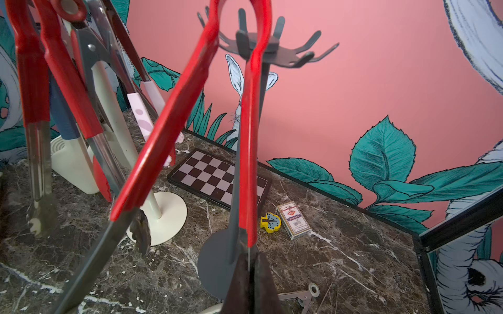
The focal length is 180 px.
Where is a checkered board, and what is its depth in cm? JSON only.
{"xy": [203, 174], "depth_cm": 52.9}
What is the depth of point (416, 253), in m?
0.493
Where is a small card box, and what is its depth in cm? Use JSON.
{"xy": [297, 227], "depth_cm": 46.8}
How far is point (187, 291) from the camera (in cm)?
35.6
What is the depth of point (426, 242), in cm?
54.6
